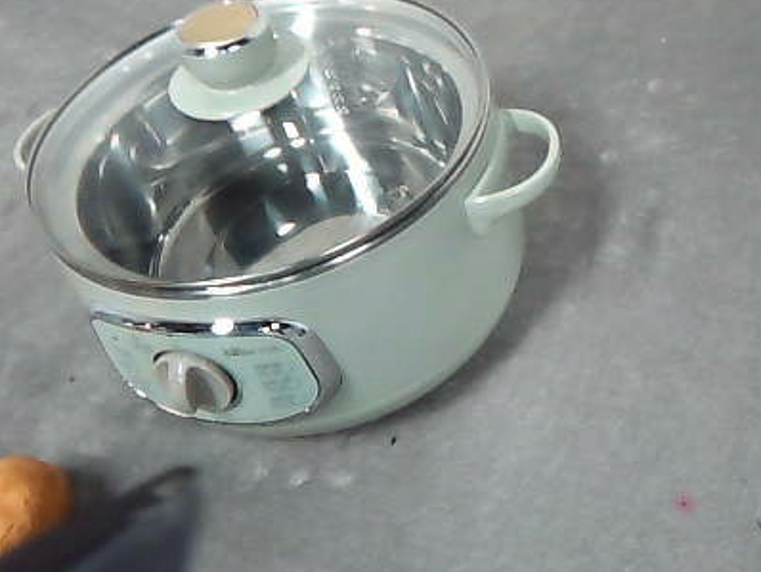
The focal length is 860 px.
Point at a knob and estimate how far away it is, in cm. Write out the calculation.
Position in the image: (195, 385)
Endpoints: (159, 382), (234, 382)
Size in pixels = 234 - 159 = 75 px
Actual size ≈ 3.7 cm
Depth = focal length × actual size / size in pixels = 860 × 3.7 / 75 = 42.4 cm
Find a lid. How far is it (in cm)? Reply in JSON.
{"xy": [282, 127], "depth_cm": 53.0}
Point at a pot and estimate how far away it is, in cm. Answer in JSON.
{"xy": [282, 194], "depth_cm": 55.9}
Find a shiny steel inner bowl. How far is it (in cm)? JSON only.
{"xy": [188, 199], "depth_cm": 53.1}
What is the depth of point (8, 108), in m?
0.734
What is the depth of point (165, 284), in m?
0.381
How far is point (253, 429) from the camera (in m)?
0.454
